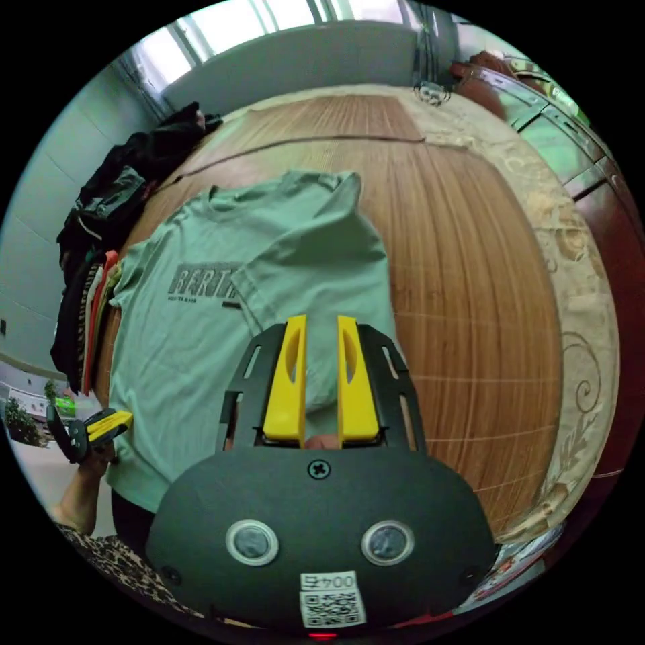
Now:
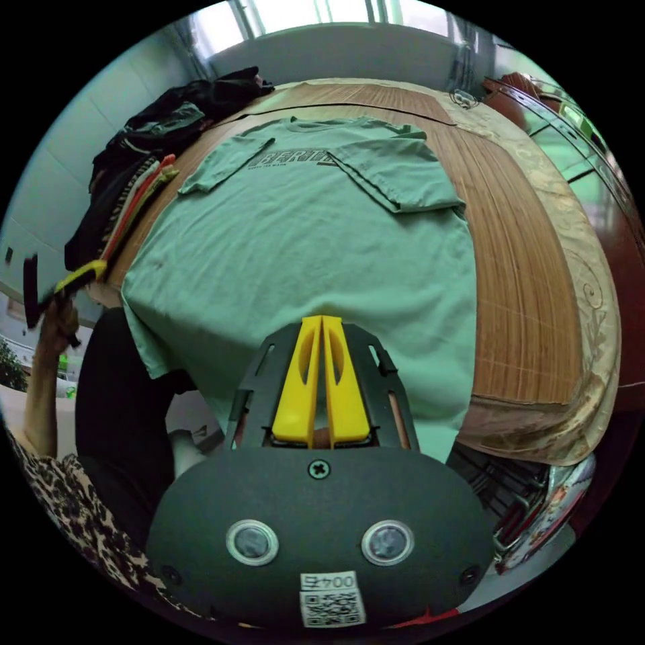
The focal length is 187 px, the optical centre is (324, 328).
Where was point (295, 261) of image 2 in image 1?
hidden
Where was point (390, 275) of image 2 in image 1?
hidden
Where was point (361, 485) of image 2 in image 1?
on the gripper
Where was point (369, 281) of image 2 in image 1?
hidden
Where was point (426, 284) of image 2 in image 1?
hidden
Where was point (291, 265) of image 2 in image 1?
hidden
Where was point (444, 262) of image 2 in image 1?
hidden
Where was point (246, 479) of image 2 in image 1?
on the gripper
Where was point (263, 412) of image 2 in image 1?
on the gripper
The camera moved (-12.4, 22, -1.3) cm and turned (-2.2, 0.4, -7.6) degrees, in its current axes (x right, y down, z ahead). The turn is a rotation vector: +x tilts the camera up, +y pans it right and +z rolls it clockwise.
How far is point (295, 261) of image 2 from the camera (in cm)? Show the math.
Match in image 1: hidden, so can't triangulate
Estimated depth ≈ 20.5 cm
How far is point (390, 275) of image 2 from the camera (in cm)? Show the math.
Match in image 1: hidden, so can't triangulate
Estimated depth ≈ 18.8 cm
